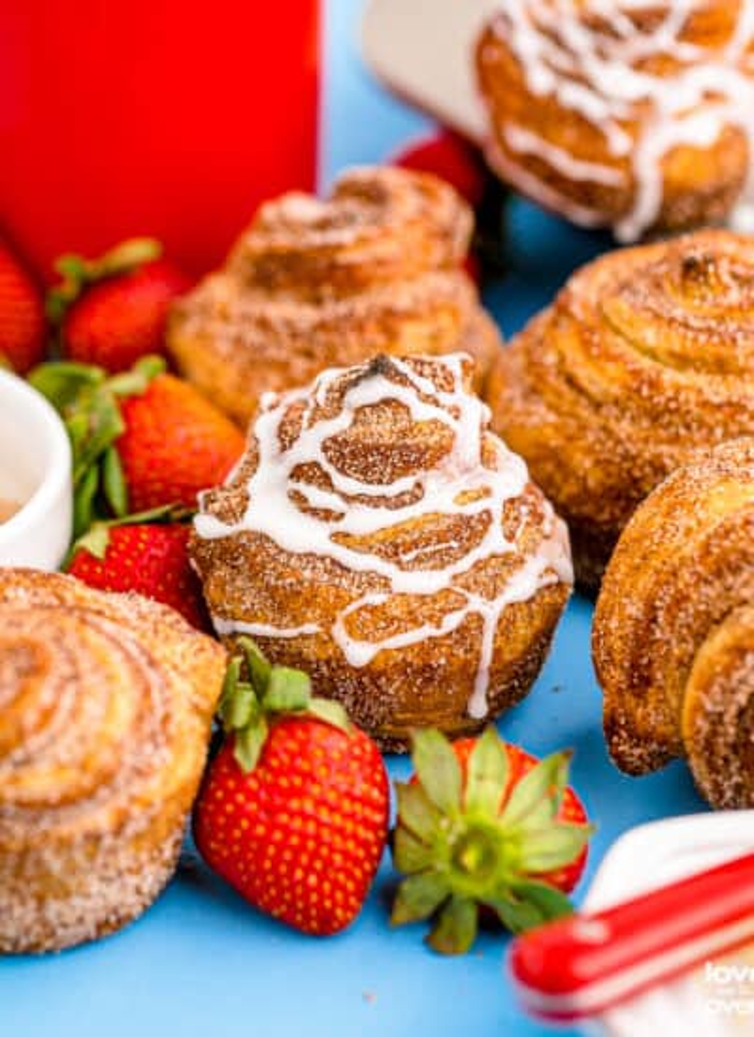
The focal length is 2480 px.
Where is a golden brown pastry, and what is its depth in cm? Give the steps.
Position in the image: (387, 547)
Edge pixels: (274, 400), (508, 706)
Apparent span = √((508 - 274)² + (706 - 400)²) = 385 px
True span ≈ 7.5 cm
Distance from the camera = focal length · true span / apparent span = 2480 · 7.5 / 385 = 48.3 cm
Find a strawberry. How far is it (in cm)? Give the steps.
Position in the image: (293, 800)
Edge pixels: (251, 641), (323, 932)
Apparent span = √((323 - 251)² + (932 - 641)²) = 300 px
True span ≈ 5.3 cm
Distance from the camera = focal length · true span / apparent span = 2480 · 5.3 / 300 = 43.8 cm
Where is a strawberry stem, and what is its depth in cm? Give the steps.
Position in the image: (479, 839)
Edge pixels: (460, 953), (496, 732)
Apparent span = √((496 - 460)² + (953 - 732)²) = 224 px
True span ≈ 3.9 cm
Distance from the camera = focal length · true span / apparent span = 2480 · 3.9 / 224 = 43.2 cm
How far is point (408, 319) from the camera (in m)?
0.570
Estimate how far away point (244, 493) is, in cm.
49.1
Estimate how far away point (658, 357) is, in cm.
51.7
